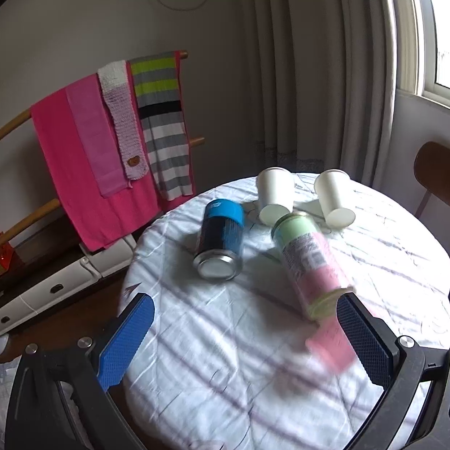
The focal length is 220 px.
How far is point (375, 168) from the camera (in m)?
0.771
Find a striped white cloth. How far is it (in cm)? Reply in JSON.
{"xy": [223, 380], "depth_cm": 19.8}
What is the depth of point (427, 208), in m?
0.651
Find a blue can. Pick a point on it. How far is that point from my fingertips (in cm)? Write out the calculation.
Where the fingertips would meet: at (243, 288), depth ≈ 13.1 cm
Blue can: at (217, 259), depth ≈ 27.1 cm
Forward = object depth - fingertip depth = 27.1 - 13.1 = 14.0 cm
Right of the fingertips ≈ -3.2 cm
Down from the fingertips ≈ 0.1 cm
Straight-line distance = √(forward² + right² + down²) = √(14.0² + (-3.2)² + 0.1²) = 14.4 cm
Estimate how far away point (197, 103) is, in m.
1.194
